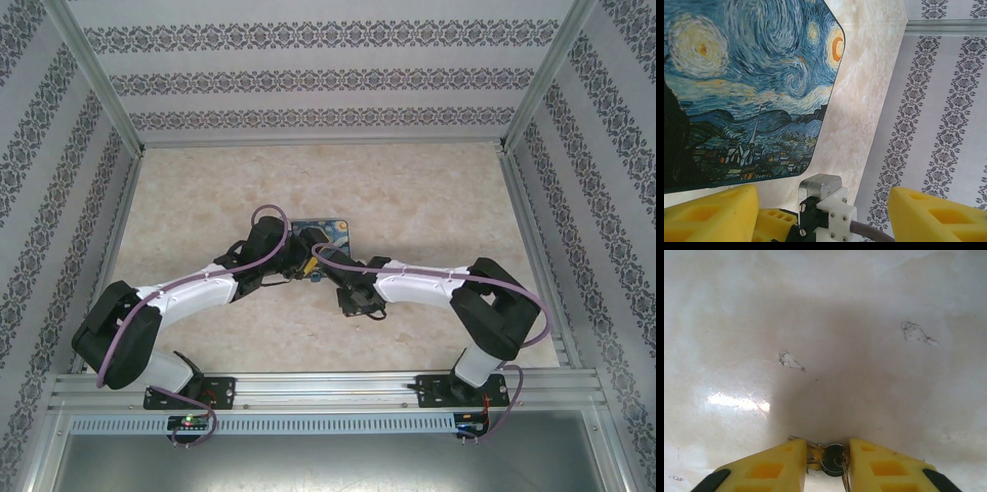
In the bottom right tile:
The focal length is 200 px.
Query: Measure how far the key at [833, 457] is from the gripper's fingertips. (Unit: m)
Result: about 0.005 m
